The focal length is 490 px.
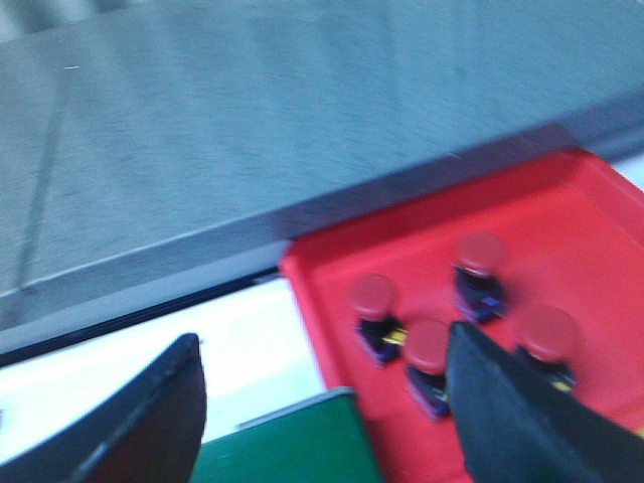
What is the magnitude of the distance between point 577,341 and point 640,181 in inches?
10.48

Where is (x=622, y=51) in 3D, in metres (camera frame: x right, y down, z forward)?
(0.308, -0.181, 0.507)

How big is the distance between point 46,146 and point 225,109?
20.8cm

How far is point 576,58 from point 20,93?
694 mm

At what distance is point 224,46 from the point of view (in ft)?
2.240

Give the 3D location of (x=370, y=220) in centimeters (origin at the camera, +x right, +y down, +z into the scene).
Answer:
(5.0, -0.9, 47.4)

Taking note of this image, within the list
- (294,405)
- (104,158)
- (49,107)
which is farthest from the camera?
(49,107)

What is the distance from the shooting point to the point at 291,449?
0.993 ft

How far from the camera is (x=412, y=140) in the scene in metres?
0.459

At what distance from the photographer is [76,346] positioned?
47.7cm

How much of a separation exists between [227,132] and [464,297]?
29.2 cm

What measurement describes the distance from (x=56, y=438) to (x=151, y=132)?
51.7 centimetres

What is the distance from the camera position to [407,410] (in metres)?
0.377

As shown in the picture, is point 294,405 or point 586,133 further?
point 586,133

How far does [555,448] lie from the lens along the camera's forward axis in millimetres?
67

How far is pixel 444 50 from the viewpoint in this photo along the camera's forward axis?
570 millimetres

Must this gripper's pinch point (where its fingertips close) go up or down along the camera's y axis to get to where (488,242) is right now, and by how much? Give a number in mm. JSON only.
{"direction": "up", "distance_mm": 23}

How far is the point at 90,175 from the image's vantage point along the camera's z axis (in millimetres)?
507

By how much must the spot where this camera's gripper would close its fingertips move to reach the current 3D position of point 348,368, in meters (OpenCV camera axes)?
(0.021, 0.082, 0.290)

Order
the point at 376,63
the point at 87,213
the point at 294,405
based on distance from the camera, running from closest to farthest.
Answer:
the point at 294,405 → the point at 87,213 → the point at 376,63

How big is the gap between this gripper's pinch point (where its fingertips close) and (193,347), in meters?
0.032

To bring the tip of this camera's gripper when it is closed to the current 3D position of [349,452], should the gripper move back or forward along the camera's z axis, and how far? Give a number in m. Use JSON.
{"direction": "forward", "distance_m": 0.181}

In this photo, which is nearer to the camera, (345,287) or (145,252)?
(145,252)

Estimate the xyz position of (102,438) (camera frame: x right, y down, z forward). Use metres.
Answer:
(-0.032, 0.030, 0.073)

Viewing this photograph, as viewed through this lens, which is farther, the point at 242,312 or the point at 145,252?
the point at 242,312

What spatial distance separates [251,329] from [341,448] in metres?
0.180

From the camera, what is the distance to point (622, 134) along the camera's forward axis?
1.605 feet
